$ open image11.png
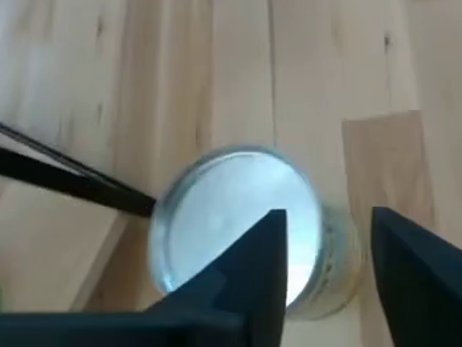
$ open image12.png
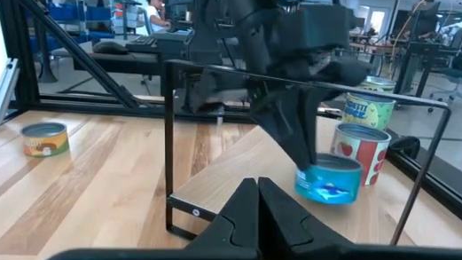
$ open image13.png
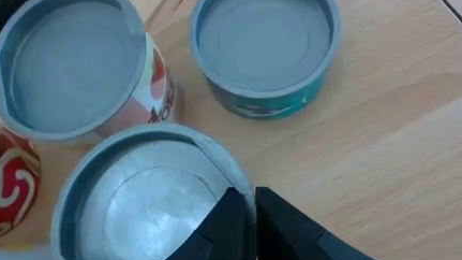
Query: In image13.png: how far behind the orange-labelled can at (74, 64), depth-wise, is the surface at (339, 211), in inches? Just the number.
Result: 1.0
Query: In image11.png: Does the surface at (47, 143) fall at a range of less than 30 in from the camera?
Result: Yes
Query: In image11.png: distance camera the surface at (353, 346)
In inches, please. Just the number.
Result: 8.9
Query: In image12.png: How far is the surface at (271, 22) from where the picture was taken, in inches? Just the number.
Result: 10.8
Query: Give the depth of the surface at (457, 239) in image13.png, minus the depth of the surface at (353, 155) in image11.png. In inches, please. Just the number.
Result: -3.8
